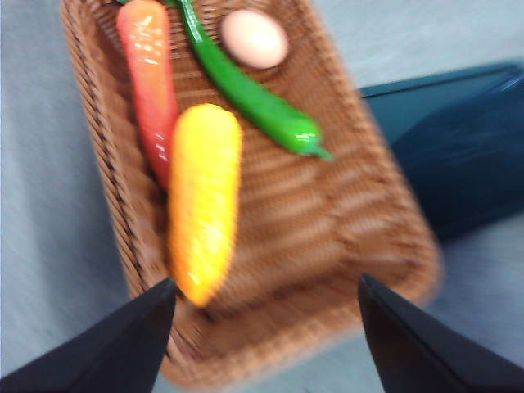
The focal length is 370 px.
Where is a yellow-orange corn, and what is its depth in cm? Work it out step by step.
Location: (206, 147)
Edge pixels: (197, 304), (209, 104)
Span in pixels = sqrt((209 - 197)^2 + (304 - 104)^2) = 200 px
True span ≈ 14.0 cm
Distance from the camera = focal length * true span / span in pixels = 370 * 14.0 / 200 = 25.9 cm
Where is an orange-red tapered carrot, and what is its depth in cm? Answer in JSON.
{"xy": [142, 20], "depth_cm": 27.5}
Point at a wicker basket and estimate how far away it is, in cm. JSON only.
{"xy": [321, 223], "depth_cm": 30.8}
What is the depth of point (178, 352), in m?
0.203
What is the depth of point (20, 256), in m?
0.265
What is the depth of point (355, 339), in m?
0.292
